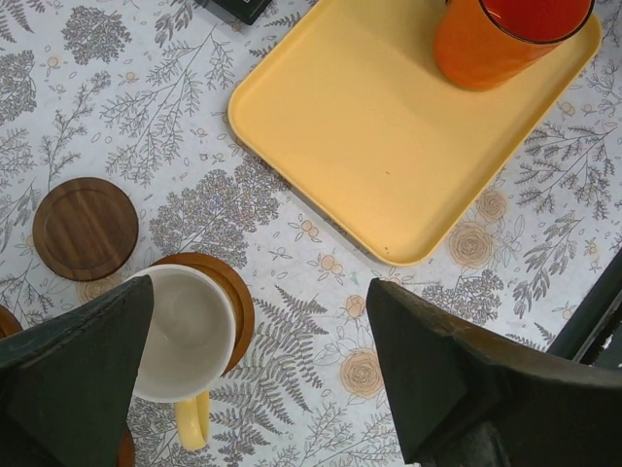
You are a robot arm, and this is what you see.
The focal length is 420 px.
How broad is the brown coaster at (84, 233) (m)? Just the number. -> 0.089
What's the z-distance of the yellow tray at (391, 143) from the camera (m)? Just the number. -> 0.375
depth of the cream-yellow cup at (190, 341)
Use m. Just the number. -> 0.335
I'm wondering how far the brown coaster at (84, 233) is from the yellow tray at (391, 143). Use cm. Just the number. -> 28.1
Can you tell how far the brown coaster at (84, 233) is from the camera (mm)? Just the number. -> 357
